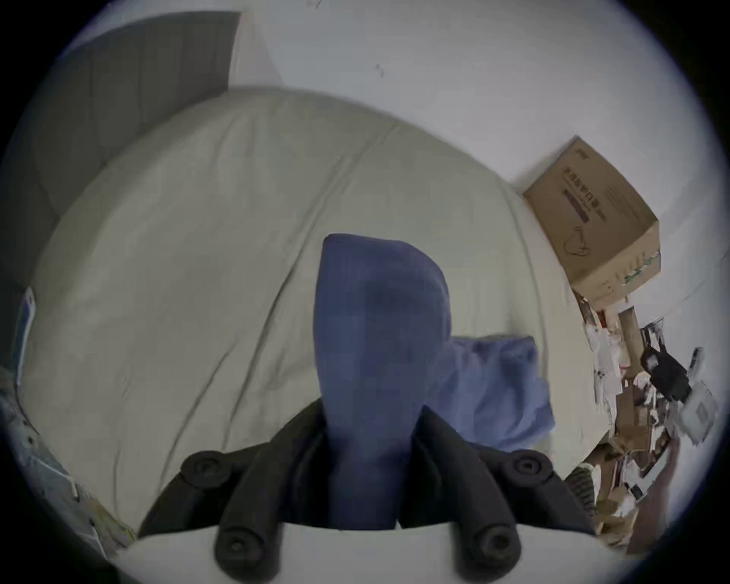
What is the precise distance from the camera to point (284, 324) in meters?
0.220

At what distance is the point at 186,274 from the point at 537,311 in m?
0.658

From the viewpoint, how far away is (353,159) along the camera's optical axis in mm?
436

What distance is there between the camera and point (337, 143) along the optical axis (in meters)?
0.462

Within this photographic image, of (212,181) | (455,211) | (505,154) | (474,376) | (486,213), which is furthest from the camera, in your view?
(505,154)

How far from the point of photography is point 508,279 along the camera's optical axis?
1.350 ft

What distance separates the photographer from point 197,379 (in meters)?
0.161

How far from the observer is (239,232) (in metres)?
0.254

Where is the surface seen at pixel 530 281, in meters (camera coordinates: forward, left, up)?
(0.456, -0.431, 0.031)

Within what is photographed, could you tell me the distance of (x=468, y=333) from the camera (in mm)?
297

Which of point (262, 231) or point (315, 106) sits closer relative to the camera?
point (262, 231)

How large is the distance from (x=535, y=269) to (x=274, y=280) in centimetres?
66.4

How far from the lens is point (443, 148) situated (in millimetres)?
765

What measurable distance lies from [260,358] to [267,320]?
4.1 centimetres

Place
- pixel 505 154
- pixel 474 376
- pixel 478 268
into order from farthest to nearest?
pixel 505 154 → pixel 478 268 → pixel 474 376

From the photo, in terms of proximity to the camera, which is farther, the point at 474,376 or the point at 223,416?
the point at 474,376

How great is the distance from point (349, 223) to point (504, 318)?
0.322 metres

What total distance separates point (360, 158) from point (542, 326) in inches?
22.91

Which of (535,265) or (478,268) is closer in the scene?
(478,268)

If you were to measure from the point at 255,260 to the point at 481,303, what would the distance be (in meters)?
0.353

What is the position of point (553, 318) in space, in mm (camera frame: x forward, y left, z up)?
(430, -501, -67)

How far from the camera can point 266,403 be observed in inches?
6.97

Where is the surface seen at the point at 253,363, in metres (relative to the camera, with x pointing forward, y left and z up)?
(0.190, 0.112, -0.071)
